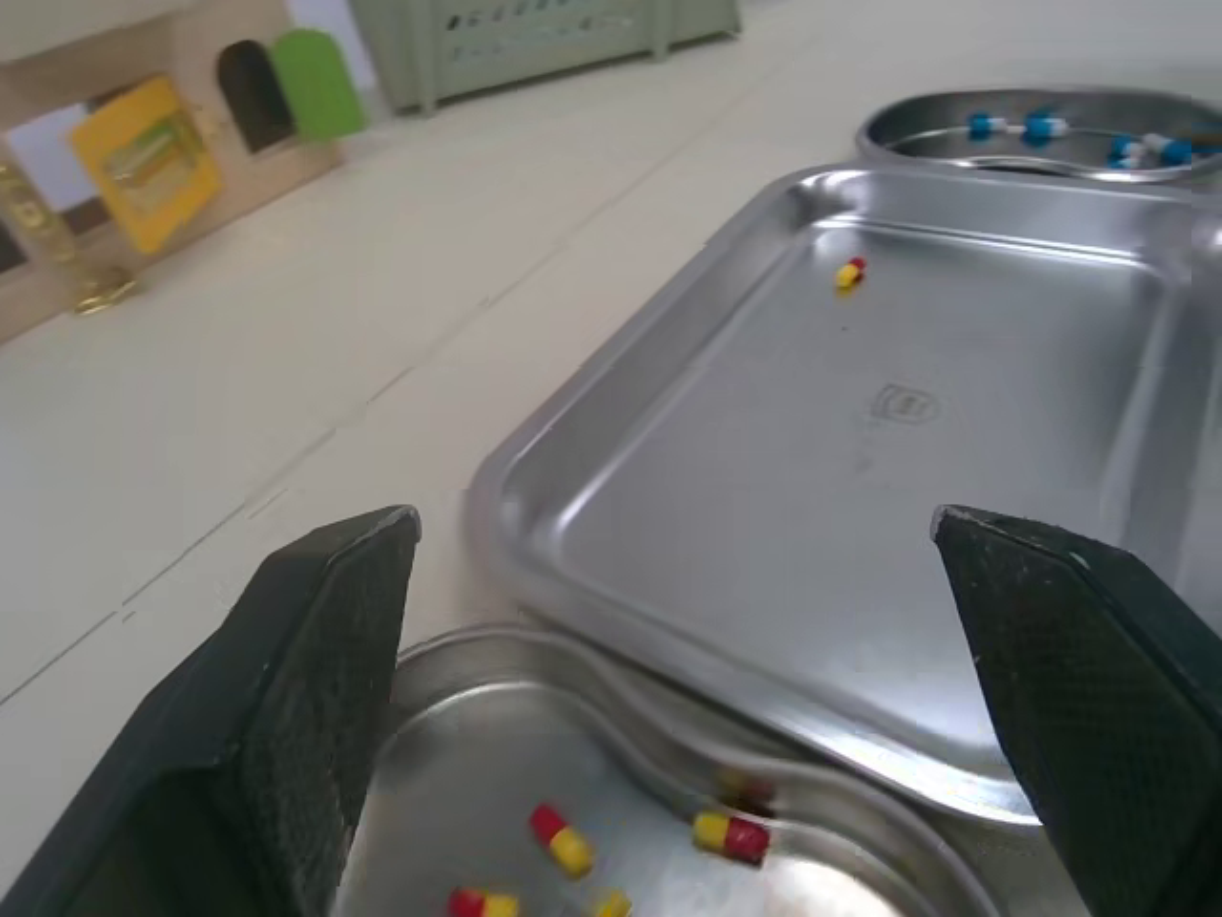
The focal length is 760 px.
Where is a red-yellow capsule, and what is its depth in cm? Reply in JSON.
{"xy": [736, 839], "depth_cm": 17.5}
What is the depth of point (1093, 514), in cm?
23.3
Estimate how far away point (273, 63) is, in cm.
52.9
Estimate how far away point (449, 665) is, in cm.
21.2
